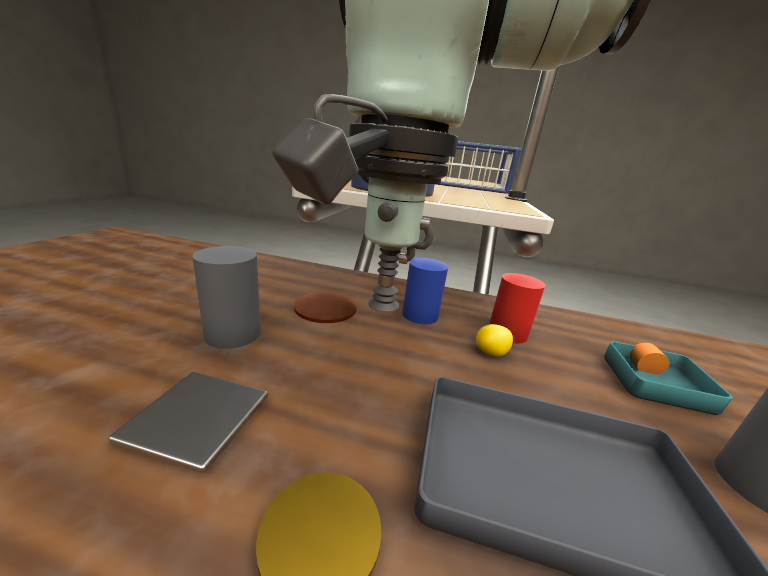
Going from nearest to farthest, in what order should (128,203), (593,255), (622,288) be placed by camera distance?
(622,288) < (593,255) < (128,203)

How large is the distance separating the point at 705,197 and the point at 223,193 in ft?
19.352

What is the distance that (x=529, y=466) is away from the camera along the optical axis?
0.903 ft

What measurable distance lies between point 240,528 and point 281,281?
1.397 ft

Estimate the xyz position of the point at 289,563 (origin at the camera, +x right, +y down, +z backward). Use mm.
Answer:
(-57, 166, -190)

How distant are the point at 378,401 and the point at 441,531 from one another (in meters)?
0.131

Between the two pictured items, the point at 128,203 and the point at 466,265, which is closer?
the point at 466,265

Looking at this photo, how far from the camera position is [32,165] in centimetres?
376.3

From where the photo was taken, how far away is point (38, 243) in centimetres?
63.3

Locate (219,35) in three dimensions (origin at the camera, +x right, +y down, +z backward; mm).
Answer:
(-2004, -3077, -3839)

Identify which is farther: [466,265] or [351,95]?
[466,265]

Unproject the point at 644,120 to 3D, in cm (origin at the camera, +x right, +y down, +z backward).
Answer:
(265.8, -170.9, -321.5)

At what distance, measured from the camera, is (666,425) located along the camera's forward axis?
345 millimetres

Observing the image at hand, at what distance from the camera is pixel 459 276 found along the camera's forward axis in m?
3.114

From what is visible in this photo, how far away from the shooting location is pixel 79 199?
14.101 ft

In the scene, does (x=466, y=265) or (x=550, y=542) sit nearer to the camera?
(x=550, y=542)

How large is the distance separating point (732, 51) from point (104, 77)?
7209 mm

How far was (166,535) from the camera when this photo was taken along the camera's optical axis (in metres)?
0.203

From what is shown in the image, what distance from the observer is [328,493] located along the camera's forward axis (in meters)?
0.230

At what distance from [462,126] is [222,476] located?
13.247 feet

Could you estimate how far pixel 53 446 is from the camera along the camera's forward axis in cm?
24.9

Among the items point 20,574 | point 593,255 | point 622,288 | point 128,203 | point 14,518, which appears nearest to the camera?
point 20,574

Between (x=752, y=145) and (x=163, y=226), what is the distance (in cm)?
620.8
